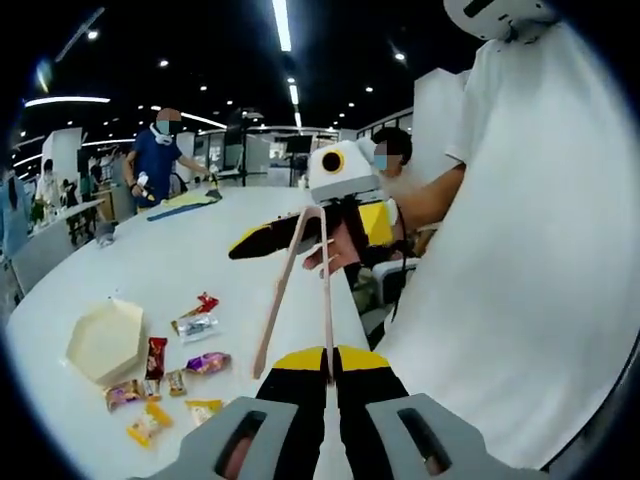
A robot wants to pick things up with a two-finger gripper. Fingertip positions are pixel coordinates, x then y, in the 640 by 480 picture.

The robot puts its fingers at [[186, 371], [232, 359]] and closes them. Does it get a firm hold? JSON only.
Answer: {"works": true}

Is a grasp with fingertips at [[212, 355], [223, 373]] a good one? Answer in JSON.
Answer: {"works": true}

